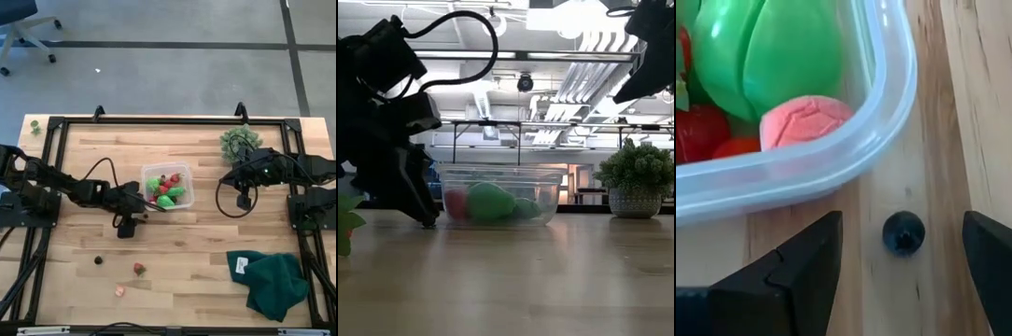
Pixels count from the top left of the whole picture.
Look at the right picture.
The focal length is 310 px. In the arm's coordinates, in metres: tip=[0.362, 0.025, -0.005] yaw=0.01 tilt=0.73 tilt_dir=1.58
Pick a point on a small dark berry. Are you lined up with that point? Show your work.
Small dark berry: at (904, 232)
Going straight down, the gripper lands at: (910, 227)
Offset right in the image: about -0.002 m
Offset up in the image: about -0.002 m
Image right, in the arm's axes = (cos(yaw), sin(yaw)) = (cos(0.01), sin(0.01)) = (1.000, 0.010)
Image up, in the arm's axes = (-sin(yaw), cos(yaw)) = (-0.010, 1.000)
Move = offset right * image right + offset up * image up = -0.002 * (1.000, 0.010) + (-0.002) * (-0.010, 1.000) = (-0.002, -0.002) m
Target = tip + move = (0.362, 0.025) + (-0.002, -0.002) = (0.360, 0.023) m
Distance to move = sqrt((-0.002)^2 + (-0.002)^2) = 0.003 m
Lined up (within 0.02 m)? 0.003 < 0.02, so yes
